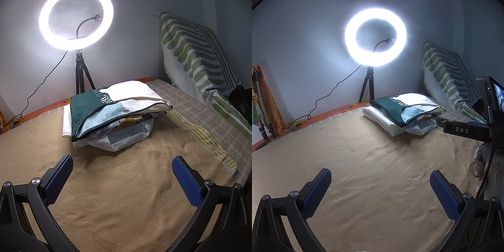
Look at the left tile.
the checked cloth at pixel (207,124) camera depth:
31.8 cm
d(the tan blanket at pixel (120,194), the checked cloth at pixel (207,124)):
32.5 cm
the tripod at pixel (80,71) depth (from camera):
39.6 cm
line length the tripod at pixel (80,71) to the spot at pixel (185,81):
52.5 cm
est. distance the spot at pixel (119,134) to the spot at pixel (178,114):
21.3 cm
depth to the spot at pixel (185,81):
56.1 cm
